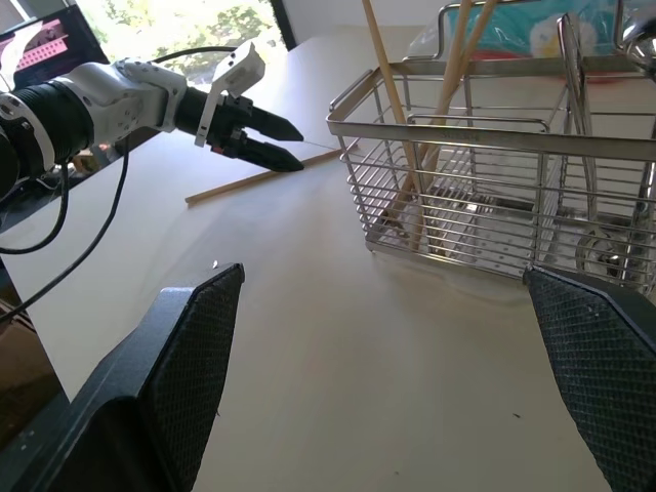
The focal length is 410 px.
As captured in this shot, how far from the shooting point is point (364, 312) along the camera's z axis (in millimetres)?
325

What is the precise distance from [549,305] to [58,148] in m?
0.36

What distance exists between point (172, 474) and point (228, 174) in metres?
0.52

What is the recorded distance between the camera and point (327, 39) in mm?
849

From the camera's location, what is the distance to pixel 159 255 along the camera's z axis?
1.528ft

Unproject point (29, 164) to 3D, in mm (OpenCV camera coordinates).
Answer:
(-222, -62, 303)

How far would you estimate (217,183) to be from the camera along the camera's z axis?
0.55m

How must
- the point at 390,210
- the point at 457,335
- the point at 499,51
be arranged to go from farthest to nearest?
1. the point at 499,51
2. the point at 390,210
3. the point at 457,335

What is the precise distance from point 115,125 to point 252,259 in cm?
17.6

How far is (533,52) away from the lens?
448 millimetres

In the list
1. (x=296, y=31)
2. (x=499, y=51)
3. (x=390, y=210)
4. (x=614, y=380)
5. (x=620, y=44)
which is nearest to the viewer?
(x=614, y=380)

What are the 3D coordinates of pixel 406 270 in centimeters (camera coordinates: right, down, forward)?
(7.1, 2.0, 34.4)

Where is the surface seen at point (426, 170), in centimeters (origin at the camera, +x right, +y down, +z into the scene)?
(7.9, -5.7, 30.7)

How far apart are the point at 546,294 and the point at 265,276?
0.32 m

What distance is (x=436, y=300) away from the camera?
0.31 metres

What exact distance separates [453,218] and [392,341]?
0.435ft

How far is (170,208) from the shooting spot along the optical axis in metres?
0.54

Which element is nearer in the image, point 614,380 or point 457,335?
point 614,380

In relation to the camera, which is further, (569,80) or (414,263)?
(414,263)

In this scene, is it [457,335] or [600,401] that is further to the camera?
[457,335]

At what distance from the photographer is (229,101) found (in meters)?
0.42

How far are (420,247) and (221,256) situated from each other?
20.7cm

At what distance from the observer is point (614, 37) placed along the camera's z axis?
223 millimetres
